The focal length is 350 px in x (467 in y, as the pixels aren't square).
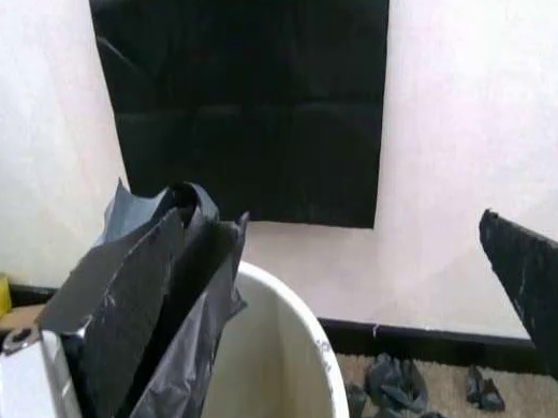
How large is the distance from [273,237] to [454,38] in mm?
280

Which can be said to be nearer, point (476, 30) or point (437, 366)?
point (476, 30)

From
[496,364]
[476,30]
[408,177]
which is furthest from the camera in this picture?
[496,364]

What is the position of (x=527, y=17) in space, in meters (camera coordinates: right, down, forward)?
(0.226, -0.131, 0.306)

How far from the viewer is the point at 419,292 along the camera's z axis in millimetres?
469

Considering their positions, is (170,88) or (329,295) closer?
(170,88)

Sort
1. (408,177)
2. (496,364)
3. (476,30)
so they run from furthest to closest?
1. (496,364)
2. (408,177)
3. (476,30)

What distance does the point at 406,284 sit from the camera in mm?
467

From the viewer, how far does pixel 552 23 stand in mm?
304

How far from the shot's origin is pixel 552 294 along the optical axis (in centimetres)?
8.7

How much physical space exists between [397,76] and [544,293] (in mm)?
296

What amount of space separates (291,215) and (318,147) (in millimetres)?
74

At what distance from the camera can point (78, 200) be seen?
0.522 metres

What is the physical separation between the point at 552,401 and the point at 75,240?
0.728 m

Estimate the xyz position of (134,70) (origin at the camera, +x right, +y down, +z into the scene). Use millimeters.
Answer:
(-154, -112, 379)

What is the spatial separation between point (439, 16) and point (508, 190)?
17.0cm

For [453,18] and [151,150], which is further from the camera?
[151,150]

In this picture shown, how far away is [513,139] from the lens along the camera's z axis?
35.5 cm

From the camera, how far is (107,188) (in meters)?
0.503

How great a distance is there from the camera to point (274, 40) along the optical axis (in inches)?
13.55

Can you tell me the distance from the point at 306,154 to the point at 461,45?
6.81 inches

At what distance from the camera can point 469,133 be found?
361mm

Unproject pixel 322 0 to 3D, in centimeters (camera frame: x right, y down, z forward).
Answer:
(4.1, -14.5, 32.3)
